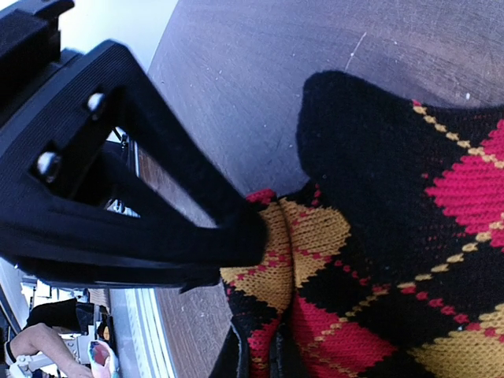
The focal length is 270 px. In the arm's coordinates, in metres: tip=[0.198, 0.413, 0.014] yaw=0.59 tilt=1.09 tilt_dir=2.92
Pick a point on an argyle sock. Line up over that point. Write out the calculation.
Argyle sock: pixel (257, 290)
Where the gripper would land: (276, 327)
Gap right in the picture ≈ 0.013 m (as if seen from straight overhead; perspective puts the point's pixel left of the landing spot)
Gap up in the picture ≈ 0.018 m
Picture right, in the arm's axes = (cos(yaw), sin(yaw)) = (cos(0.59), sin(0.59)) = (0.831, 0.556)
Picture up, in the arm's axes = (-sin(yaw), cos(yaw)) = (-0.556, 0.831)
Move = gap right · picture right + gap up · picture up = 0.013 · (0.831, 0.556) + 0.018 · (-0.556, 0.831) = (0.001, 0.022) m
Goal = tip + move = (0.198, 0.413) + (0.001, 0.022) = (0.199, 0.435) m
Distance to move = √(0.001² + 0.022²) = 0.022 m
Lined up already (within 0.02 m)? 0.022 ≥ 0.02, so no
